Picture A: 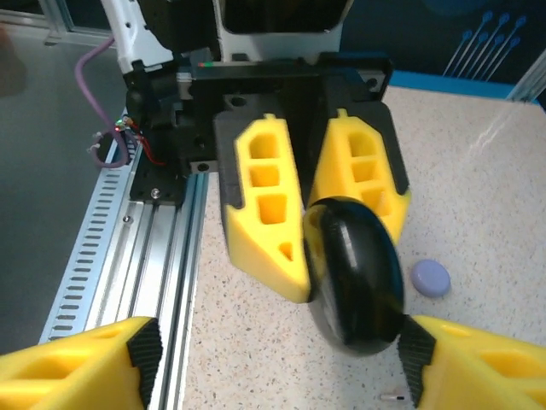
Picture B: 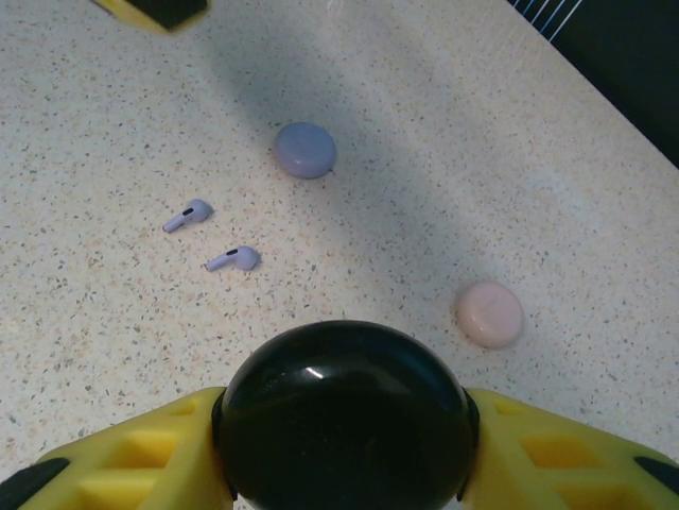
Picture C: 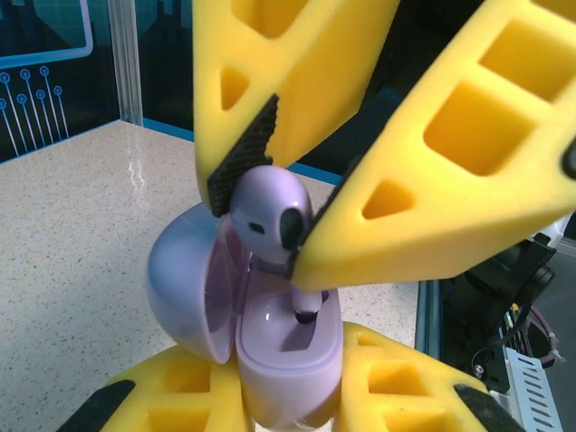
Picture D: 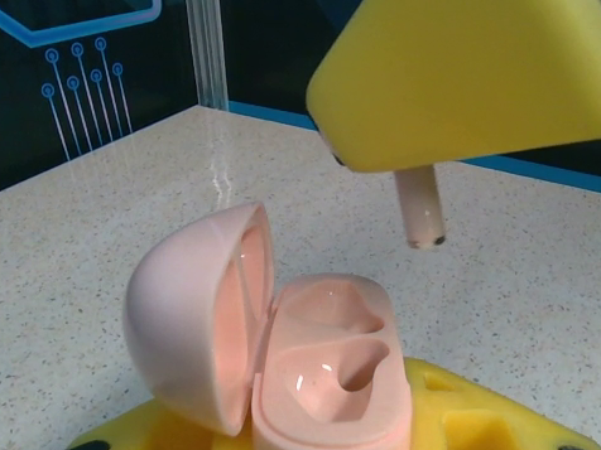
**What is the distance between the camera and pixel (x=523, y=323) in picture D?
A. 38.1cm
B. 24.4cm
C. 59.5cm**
A. 38.1cm

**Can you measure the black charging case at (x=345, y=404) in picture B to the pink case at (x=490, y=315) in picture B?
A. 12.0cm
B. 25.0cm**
B. 25.0cm

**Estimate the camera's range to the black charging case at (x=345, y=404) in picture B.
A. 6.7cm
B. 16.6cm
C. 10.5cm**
A. 6.7cm

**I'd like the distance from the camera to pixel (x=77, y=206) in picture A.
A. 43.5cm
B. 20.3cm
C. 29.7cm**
A. 43.5cm

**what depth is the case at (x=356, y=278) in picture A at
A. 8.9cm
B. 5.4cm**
A. 8.9cm

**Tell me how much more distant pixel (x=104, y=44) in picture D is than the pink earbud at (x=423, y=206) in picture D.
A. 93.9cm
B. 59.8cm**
B. 59.8cm

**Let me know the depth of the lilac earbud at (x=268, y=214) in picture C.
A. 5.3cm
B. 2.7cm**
A. 5.3cm

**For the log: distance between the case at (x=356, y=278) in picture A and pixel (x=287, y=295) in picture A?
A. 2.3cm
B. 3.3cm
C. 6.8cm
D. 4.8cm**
B. 3.3cm

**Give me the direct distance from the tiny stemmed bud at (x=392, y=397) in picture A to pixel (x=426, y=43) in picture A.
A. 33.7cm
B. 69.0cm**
B. 69.0cm

